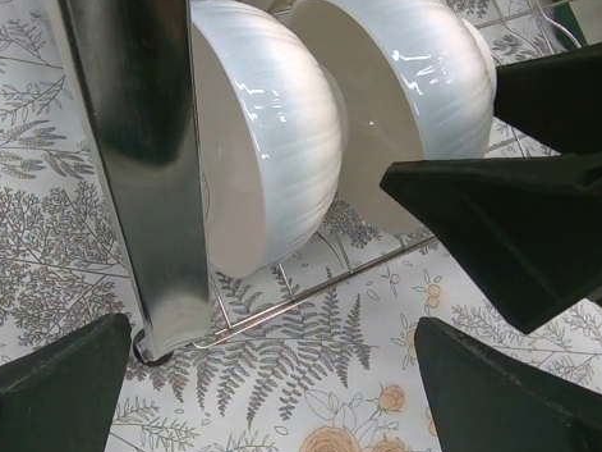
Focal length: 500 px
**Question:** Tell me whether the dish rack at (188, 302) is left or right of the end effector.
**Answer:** left

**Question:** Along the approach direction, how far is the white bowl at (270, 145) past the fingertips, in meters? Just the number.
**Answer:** 0.057

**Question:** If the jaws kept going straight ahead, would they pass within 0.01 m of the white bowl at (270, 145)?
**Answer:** no

